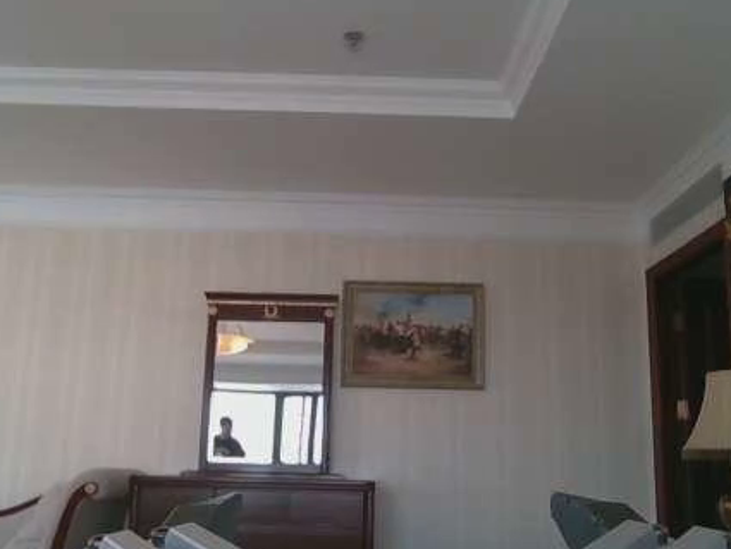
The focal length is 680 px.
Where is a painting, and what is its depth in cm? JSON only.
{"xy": [411, 334], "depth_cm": 387.9}
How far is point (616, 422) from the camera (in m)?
3.825
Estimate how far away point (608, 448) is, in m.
3.799
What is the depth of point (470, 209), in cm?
402.8
